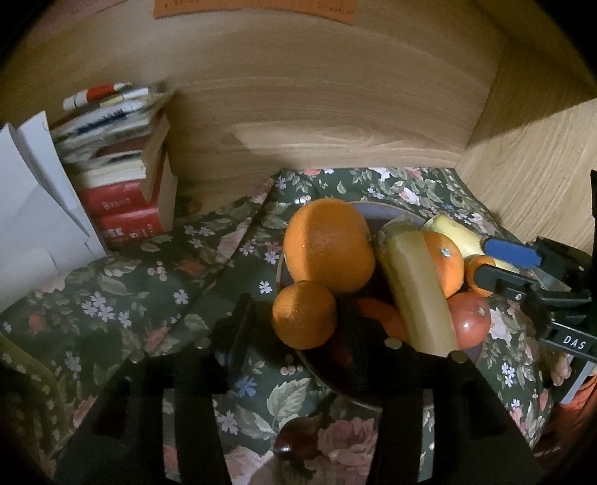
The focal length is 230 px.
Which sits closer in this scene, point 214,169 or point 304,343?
point 304,343

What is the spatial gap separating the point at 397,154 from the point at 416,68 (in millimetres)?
149

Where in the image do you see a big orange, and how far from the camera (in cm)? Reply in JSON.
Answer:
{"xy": [328, 244], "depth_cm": 12.8}

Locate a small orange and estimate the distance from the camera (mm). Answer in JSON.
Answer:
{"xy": [304, 315], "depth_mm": 108}

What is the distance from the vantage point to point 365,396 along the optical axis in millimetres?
111

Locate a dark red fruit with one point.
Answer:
[295,442]

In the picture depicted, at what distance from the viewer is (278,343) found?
0.146 m

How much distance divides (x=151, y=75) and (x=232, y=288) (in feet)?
0.732

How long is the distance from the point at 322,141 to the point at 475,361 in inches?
11.66

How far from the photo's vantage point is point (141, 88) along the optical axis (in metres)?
0.127

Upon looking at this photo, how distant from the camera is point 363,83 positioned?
0.745 feet

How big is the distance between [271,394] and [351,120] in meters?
0.305

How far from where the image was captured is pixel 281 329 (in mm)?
111

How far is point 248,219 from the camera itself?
205 millimetres

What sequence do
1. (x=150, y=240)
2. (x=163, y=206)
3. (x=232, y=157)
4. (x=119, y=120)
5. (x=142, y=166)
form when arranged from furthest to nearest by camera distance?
(x=232, y=157) > (x=163, y=206) > (x=150, y=240) > (x=142, y=166) > (x=119, y=120)

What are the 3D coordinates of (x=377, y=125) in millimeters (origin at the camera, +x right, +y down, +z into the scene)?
(110, -163, 280)

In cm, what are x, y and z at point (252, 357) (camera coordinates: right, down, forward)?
(-3.1, 7.8, 13.7)

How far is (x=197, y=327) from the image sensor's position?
0.471 ft

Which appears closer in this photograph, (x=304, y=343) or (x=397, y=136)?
(x=304, y=343)

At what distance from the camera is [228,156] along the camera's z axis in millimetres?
254
